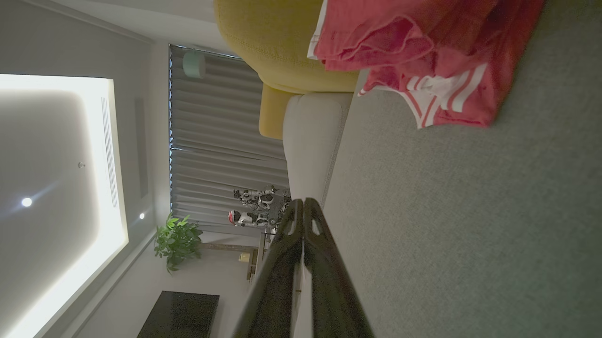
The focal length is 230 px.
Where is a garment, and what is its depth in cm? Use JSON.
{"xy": [429, 33], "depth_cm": 10.6}
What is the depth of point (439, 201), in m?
0.167
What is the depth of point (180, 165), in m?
3.904
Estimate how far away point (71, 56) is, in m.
2.032
